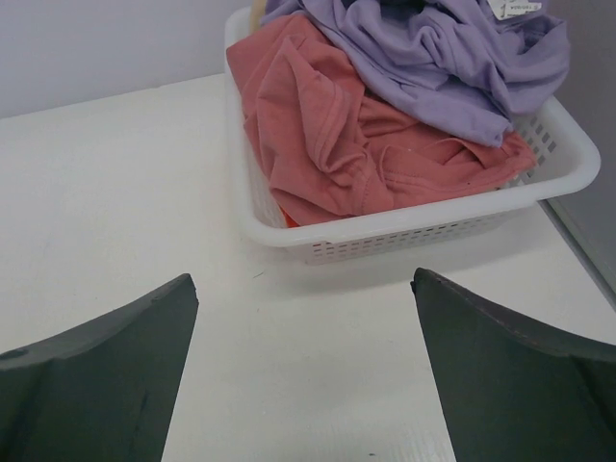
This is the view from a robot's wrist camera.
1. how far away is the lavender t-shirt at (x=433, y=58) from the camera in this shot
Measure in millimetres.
282mm.
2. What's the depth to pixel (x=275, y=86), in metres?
0.274m.
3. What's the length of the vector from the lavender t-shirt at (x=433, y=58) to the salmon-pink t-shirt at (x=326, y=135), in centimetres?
10.8cm.
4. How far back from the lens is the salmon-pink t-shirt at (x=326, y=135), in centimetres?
25.7cm.
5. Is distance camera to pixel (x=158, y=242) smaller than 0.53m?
Yep.
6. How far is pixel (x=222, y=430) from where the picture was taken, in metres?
0.280m.
